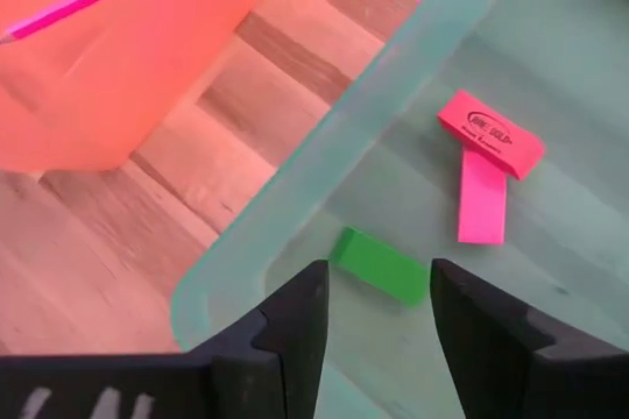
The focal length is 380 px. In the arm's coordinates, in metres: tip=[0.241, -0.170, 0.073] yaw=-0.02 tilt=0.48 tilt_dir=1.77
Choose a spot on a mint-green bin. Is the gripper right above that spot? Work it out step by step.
Mint-green bin: at (317, 151)
Where the gripper would land: (387, 265)
Offset right in the picture ≈ -0.035 m
Offset up in the picture ≈ 0.057 m
Picture right, in the arm's axes = (cos(yaw), sin(yaw)) = (cos(-0.02), sin(-0.02)) = (1.000, -0.020)
Picture up, in the arm's axes = (-sin(yaw), cos(yaw)) = (0.020, 1.000)
Move = offset right × picture right + offset up × picture up = -0.035 × (1.000, -0.020) + 0.057 × (0.020, 1.000) = (-0.034, 0.058) m
Target = tip + move = (0.241, -0.170) + (-0.034, 0.058) = (0.207, -0.112) m
Distance to move = √((-0.034)² + 0.058²) = 0.067 m
Lined up (within 0.02 m)? 0.067 ≥ 0.02, so no
